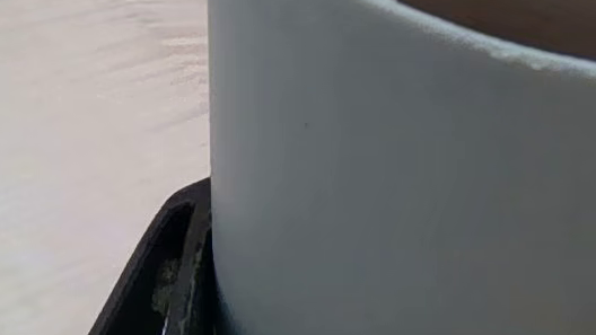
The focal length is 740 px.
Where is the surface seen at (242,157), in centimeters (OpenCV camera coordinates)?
(-0.5, -0.1, 7.3)

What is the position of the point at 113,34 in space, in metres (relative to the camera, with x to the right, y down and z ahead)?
(-0.089, -0.064, 0.372)

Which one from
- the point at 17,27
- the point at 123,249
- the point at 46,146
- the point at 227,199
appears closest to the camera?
the point at 227,199

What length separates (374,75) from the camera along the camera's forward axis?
0.055m

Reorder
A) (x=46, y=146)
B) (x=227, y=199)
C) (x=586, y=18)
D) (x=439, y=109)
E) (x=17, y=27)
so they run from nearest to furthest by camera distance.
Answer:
(x=439, y=109), (x=227, y=199), (x=586, y=18), (x=46, y=146), (x=17, y=27)

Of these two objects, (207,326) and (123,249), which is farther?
(123,249)

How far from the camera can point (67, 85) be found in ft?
1.076

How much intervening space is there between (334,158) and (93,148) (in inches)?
9.62

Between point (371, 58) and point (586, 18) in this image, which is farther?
point (586, 18)

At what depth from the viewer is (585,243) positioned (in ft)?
0.197

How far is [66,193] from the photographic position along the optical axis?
26.8cm

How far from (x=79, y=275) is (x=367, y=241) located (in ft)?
0.613

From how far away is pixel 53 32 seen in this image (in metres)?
0.368

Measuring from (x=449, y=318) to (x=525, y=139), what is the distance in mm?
22

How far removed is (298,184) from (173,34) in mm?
324

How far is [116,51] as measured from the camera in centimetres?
35.7

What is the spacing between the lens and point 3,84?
0.325 m

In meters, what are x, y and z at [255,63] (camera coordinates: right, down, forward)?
(-0.004, -0.009, 0.064)

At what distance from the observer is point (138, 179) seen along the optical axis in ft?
0.911

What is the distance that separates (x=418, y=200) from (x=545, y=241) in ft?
0.037

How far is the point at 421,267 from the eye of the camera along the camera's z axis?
6.4cm

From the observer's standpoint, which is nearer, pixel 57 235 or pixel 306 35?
pixel 306 35

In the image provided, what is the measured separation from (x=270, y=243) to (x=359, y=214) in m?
0.014
